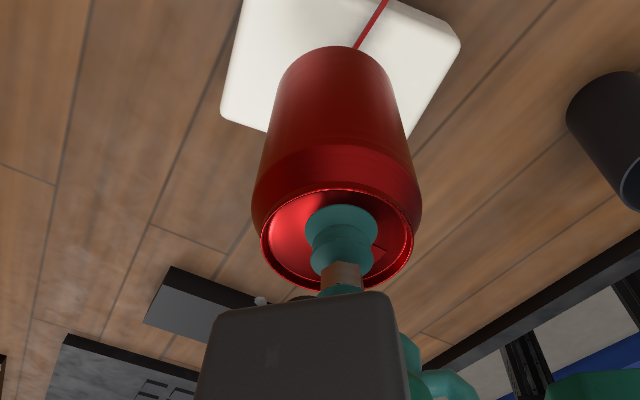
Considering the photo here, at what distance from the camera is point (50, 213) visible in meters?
0.455

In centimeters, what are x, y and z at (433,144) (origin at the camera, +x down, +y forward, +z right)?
(-5.3, 37.5, 10.7)

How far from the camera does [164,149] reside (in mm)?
392

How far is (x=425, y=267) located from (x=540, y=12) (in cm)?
29.5

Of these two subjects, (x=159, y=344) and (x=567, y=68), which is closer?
(x=567, y=68)

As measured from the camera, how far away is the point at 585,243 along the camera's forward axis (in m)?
0.449

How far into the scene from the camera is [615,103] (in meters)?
0.296

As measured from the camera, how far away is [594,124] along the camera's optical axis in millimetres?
305

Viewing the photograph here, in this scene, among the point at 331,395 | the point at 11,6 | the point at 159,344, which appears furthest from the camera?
the point at 159,344

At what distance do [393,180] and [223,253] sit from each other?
388 mm

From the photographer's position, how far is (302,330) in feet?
0.205

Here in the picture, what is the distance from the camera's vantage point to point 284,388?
56 millimetres

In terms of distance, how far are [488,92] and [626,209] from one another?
217 millimetres

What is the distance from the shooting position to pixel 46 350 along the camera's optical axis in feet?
2.163

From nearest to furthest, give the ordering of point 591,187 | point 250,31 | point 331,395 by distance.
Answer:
point 331,395, point 250,31, point 591,187

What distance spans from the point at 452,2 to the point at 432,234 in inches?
9.60

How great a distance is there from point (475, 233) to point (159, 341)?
500 mm

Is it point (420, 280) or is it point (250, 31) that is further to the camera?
point (420, 280)

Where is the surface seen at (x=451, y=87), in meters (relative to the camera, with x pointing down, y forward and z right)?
(-0.096, 0.338, 0.112)

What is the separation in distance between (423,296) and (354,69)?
1.341 ft

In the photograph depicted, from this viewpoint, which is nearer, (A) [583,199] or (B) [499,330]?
(A) [583,199]

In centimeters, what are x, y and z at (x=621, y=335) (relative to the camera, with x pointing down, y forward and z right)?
(73.2, 214.3, 163.0)

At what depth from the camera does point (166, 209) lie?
44.3 cm
